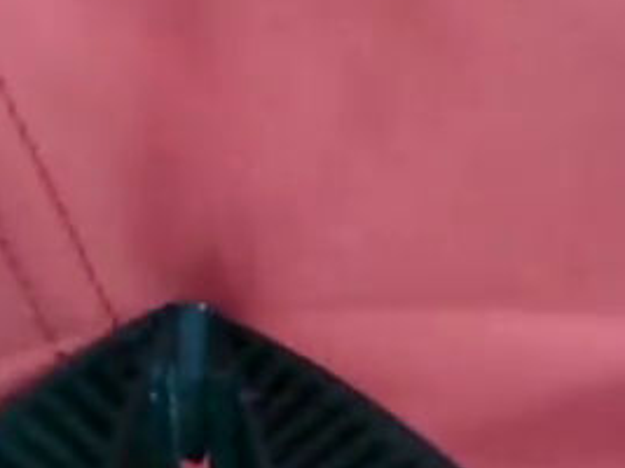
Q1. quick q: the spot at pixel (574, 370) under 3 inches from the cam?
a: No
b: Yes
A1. a

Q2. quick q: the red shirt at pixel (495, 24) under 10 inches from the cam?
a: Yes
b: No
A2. a

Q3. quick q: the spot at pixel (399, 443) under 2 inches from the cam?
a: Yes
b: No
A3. b

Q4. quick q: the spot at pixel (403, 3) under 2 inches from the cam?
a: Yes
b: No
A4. b

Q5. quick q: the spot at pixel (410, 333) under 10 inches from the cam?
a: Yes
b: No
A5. a

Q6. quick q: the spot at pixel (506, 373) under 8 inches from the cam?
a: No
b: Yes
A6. b

